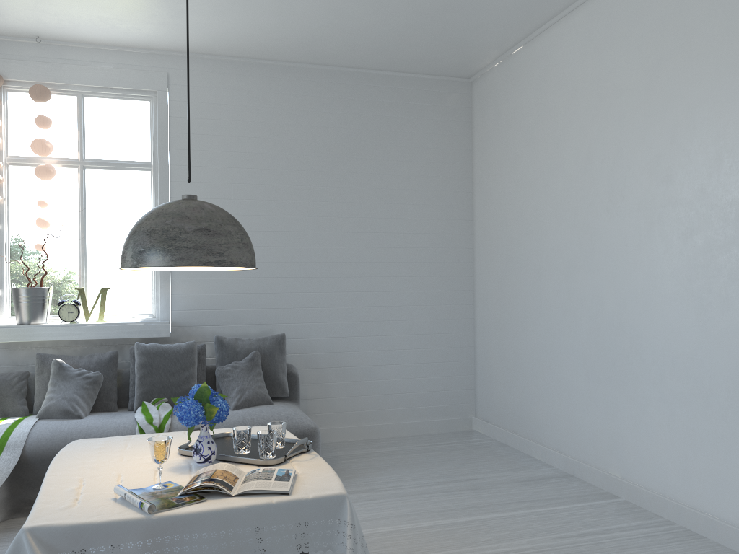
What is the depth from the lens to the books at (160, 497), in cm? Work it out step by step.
Edges: (114, 488), (205, 499)
Actual size across the line of sight ≈ 34.4 cm
Size in pixels = √((205 − 114)² + (499 − 488)²) = 92 px
Focal length ≈ 640 px
Distance from the camera = focal length × actual size / size in pixels = 640 × 34.4 / 92 = 239.3 cm
